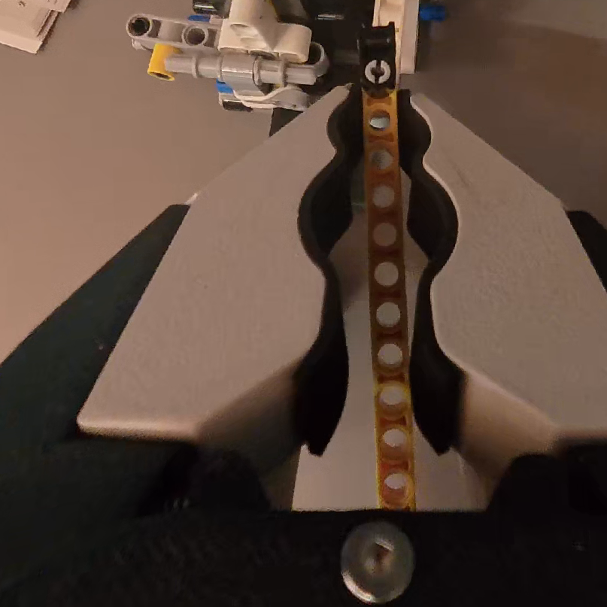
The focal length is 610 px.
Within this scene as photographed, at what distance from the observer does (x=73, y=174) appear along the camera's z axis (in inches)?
7.81

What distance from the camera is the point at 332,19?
144 mm

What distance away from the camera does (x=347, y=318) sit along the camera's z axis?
0.600 ft

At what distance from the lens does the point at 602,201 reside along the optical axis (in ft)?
0.544

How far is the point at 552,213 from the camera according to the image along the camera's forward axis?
89mm

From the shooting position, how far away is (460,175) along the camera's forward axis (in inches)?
3.82

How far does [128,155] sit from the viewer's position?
0.637 ft
